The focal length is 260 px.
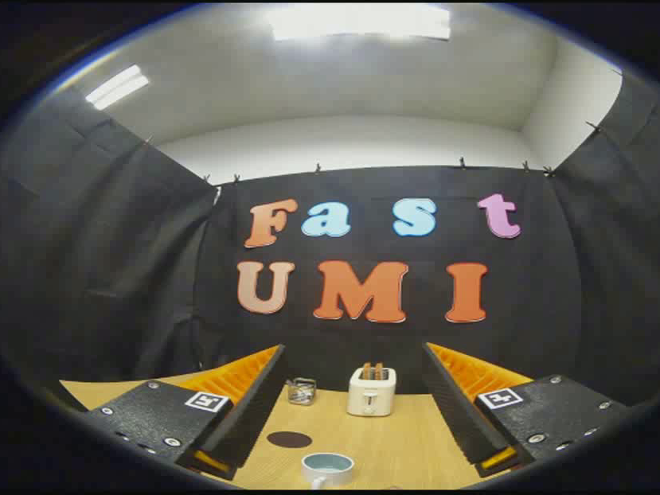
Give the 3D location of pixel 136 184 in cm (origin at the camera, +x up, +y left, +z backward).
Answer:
(43.0, 112.3, -115.8)

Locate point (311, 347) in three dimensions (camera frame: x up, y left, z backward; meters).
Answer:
(-0.514, 0.088, -1.093)

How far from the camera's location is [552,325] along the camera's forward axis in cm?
76.1

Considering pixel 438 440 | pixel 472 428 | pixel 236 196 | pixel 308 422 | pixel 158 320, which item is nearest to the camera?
pixel 472 428

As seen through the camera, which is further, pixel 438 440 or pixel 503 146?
pixel 503 146

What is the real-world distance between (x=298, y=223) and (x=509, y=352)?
1245 millimetres

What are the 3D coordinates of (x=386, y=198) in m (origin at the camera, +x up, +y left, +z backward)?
(0.285, -0.281, -1.269)

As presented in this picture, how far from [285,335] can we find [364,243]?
621 mm

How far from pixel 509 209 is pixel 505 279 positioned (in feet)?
1.35

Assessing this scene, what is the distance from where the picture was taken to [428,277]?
41.04 inches

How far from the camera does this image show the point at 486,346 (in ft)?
2.76

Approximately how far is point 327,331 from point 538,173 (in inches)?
59.01

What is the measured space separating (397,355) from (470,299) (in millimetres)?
403

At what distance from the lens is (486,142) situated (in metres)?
1.63

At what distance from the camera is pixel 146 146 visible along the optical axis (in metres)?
1.20

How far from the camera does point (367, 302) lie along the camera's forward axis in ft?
3.56

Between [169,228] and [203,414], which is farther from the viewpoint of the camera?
[169,228]

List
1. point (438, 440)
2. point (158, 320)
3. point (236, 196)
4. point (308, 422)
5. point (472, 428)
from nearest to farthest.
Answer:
point (472, 428) → point (438, 440) → point (308, 422) → point (158, 320) → point (236, 196)

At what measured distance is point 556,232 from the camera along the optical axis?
0.91 meters

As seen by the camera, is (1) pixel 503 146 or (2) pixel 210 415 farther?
(1) pixel 503 146

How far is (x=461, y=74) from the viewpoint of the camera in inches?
56.20

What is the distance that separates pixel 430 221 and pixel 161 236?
1.46 metres

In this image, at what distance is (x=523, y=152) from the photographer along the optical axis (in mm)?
1524
